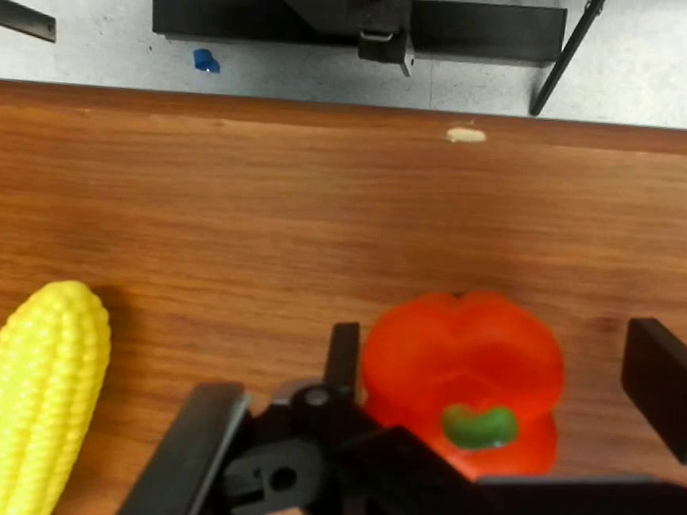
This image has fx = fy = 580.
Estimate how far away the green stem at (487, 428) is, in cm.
12.4
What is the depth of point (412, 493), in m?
0.085
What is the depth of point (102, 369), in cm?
18.5
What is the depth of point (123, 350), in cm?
19.8
